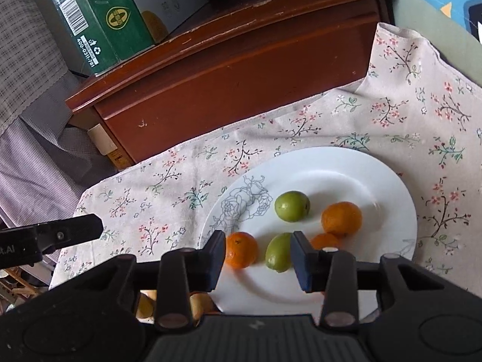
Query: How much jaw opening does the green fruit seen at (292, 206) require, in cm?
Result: 3.3
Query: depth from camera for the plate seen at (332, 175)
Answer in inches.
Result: 11.4
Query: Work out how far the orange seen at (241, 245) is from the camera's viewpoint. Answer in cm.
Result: 24.1
